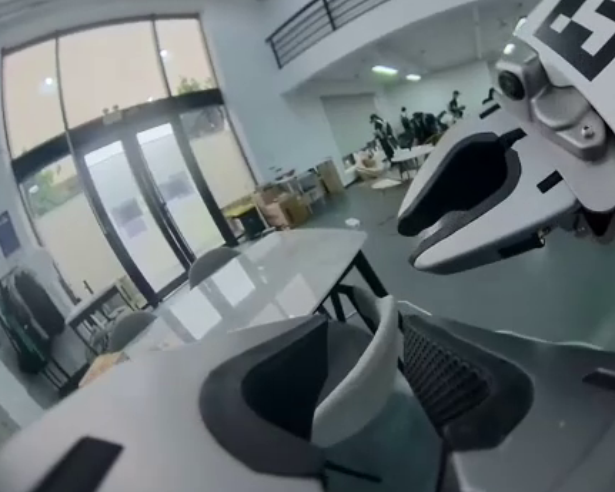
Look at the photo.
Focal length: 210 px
Give me the depth of point <473, 66>. (in m) Number only.
3.99
Tell me which of point <370, 12> and point <267, 168> sits nearer to the lens.
point <370, 12>
Which of these is closer to the viewer: point <515, 260> or point <331, 224>?
point <515, 260>
Along the viewing direction, how far away is point <307, 33>? (in m) Number only.
2.97
I need the actual distance from point <515, 260> to point <267, 168>, not the on-screen one. (in m) Number only.
4.19
What is the distance between the camera and point <264, 119>? (in m) Number only.
3.99
